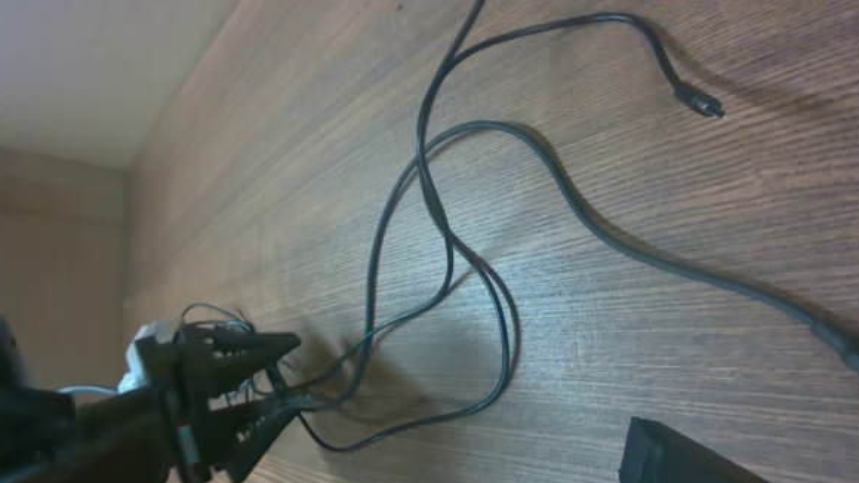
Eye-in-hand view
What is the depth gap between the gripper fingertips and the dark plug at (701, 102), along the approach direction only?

Close to 0.122 metres.

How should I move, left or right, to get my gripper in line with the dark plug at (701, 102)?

Hmm, right.

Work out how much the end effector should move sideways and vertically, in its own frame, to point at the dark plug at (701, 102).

You'd move 0.115 metres to the right and 0.052 metres up.

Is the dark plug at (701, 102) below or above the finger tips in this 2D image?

The dark plug at (701, 102) appears above the finger tips in the 2D image.

